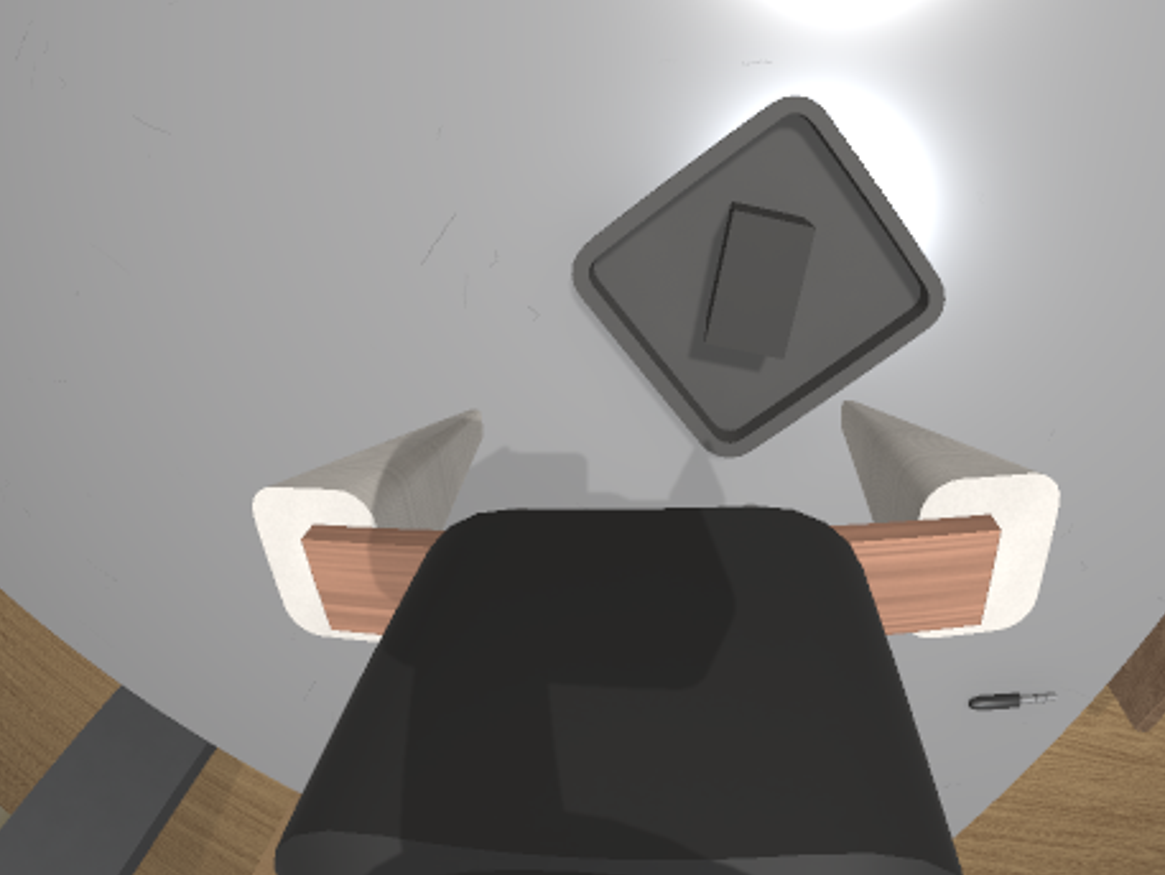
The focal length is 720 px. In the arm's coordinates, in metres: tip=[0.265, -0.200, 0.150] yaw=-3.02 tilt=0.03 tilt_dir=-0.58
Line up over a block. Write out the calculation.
Block: at (758, 279)
Spot straight below the gripper: (685, 276)
Error right in the image ≈ 0.032 m
Error up in the image ≈ 0.006 m
Image right, in the arm's axes = (cos(yaw), sin(yaw)) = (cos(-3.02), sin(-3.02)) = (-0.993, -0.121)
Image up, in the arm's axes = (-sin(yaw), cos(yaw)) = (0.121, -0.993)
Move = error right × image right + error up × image up = 0.032 × (-0.993, -0.121) + 0.006 × (0.121, -0.993) = (-0.031, -0.010) m
New position = tip + move = (0.265, -0.200) + (-0.031, -0.010) = (0.234, -0.210) m
Length of the move = √((-0.031)² + (-0.010)²) = 0.033 m
Lined up already (within 0.02 m)? 0.033 ≥ 0.02, so no
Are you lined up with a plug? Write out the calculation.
Plug: at (1008, 700)
Spot straight below the gripper: (685, 276)
Error right in the image ≈ 0.207 m
Error up in the image ≈ -0.285 m
Image right, in the arm's axes = (cos(yaw), sin(yaw)) = (cos(-3.02), sin(-3.02)) = (-0.993, -0.121)
Image up, in the arm's axes = (-sin(yaw), cos(yaw)) = (0.121, -0.993)
Move = error right × image right + error up × image up = 0.207 × (-0.993, -0.121) + (-0.285) × (0.121, -0.993) = (-0.240, 0.258) m
New position = tip + move = (0.265, -0.200) + (-0.240, 0.258) = (0.025, 0.058) m
Length of the move = √((-0.240)² + 0.258²) = 0.352 m
Lined up (within 0.02 m)? 0.352 ≥ 0.02, so no
